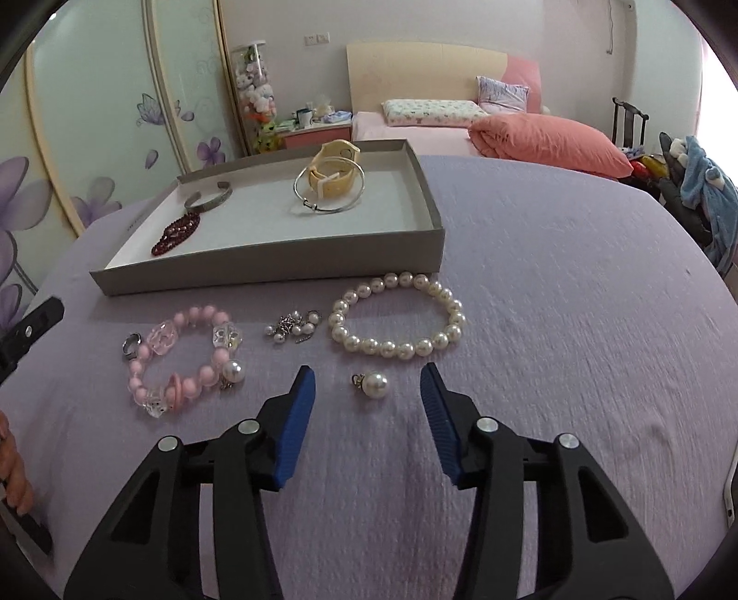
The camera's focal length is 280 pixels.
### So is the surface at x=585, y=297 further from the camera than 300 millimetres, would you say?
no

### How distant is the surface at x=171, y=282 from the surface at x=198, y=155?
They're about 1597 millimetres apart.

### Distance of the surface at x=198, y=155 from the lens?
Its depth is about 1277 millimetres.

